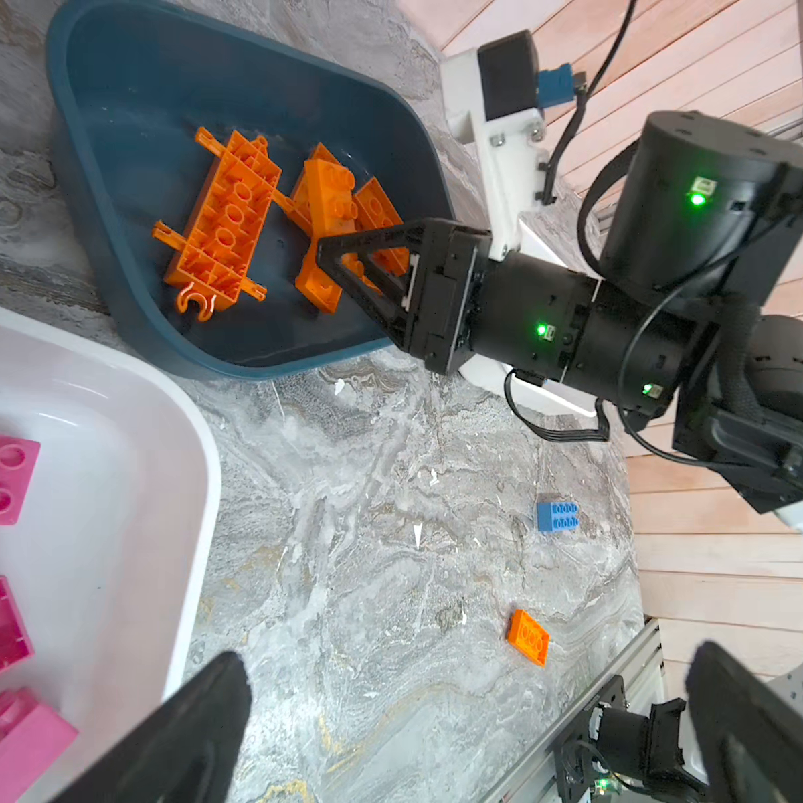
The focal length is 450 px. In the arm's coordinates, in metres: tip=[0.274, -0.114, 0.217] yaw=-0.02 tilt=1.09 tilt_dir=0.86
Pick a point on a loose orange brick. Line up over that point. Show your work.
Loose orange brick: at (528, 636)
Spot straight below the gripper: (189, 623)
Error right in the image ~ 0.354 m
Error up in the image ~ -0.050 m
Image right, in the arm's axes = (cos(yaw), sin(yaw)) = (cos(-0.02), sin(-0.02)) = (1.000, -0.020)
Image up, in the arm's axes = (-sin(yaw), cos(yaw)) = (0.020, 1.000)
Move = error right * image right + error up * image up = 0.354 * (1.000, -0.020) + (-0.050) * (0.020, 1.000) = (0.353, -0.057) m
New position = tip + move = (0.274, -0.114) + (0.353, -0.057) = (0.627, -0.171) m
Length of the move = sqrt(0.353**2 + (-0.057)**2) = 0.358 m
Lined up already (within 0.02 m)? 0.358 >= 0.02, so no
